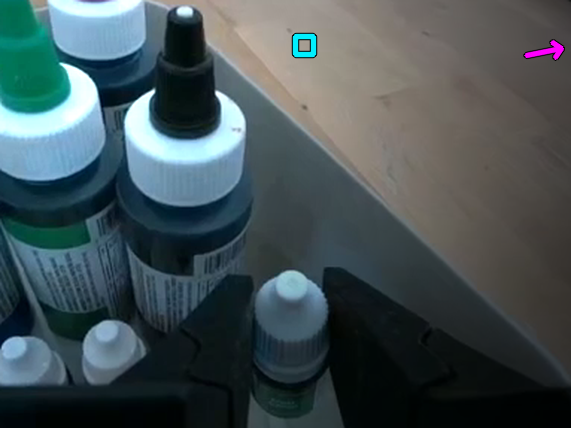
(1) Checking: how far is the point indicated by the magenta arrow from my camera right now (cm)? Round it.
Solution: The estimated depth of the point indicated by the magenta arrow from the camera is 37 cm.
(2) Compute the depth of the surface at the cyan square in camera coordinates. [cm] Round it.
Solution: Looking through the camera, the surface at the cyan square is about 32 cm away.
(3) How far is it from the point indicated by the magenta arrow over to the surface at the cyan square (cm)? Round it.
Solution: Measured point to point, the point indicated by the magenta arrow and the surface at the cyan square are 20 cm apart.
